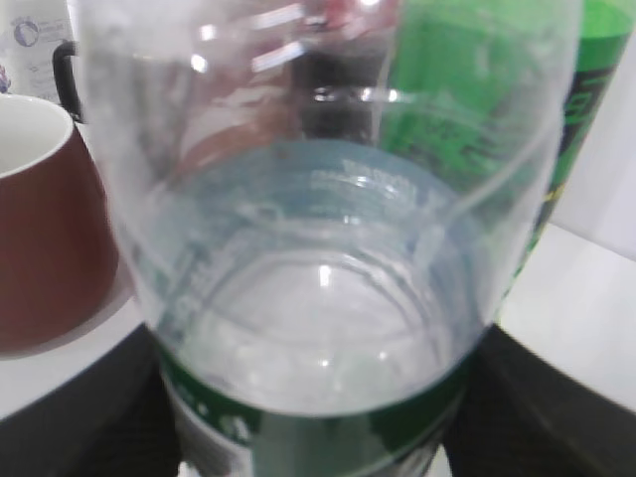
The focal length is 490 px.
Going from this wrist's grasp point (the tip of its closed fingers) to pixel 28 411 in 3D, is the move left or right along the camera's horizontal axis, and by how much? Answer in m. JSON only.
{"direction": "left", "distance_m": 0.040}

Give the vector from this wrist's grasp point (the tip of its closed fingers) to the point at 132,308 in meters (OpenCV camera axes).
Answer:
(-0.085, 0.015, 0.105)

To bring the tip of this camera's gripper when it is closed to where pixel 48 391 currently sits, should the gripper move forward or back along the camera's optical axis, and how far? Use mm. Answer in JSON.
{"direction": "forward", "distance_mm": 69}

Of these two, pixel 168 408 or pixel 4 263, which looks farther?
pixel 4 263

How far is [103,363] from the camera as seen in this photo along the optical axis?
0.08 meters

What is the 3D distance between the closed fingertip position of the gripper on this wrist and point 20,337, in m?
0.14

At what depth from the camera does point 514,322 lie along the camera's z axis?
0.784 ft

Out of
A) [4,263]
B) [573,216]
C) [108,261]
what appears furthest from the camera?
[573,216]

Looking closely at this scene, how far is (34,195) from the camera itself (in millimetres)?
177

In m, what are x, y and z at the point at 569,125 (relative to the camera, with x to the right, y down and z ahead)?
(0.062, -0.023, 0.121)

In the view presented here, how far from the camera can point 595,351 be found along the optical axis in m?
0.23

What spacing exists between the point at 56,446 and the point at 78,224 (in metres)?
0.15

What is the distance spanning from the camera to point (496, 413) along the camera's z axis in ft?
0.26

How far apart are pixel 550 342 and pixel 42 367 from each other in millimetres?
222

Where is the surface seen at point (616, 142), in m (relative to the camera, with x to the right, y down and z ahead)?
(0.164, -0.043, 0.272)

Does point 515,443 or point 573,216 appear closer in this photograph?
point 515,443

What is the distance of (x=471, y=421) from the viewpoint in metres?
0.09

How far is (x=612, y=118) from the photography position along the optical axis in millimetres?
268

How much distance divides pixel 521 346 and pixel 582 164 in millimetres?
239

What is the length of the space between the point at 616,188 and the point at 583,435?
26.3 cm

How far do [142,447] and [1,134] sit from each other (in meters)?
0.19

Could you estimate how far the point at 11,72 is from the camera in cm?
37.0

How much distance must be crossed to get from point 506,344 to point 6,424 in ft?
0.26

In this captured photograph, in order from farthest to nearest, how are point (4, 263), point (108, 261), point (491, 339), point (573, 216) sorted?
point (573, 216) > point (108, 261) > point (4, 263) > point (491, 339)

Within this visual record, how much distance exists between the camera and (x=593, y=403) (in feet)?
0.23

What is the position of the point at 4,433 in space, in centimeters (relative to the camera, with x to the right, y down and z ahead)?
(-4.1, 2.8, 6.3)

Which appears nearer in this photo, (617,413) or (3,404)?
(617,413)
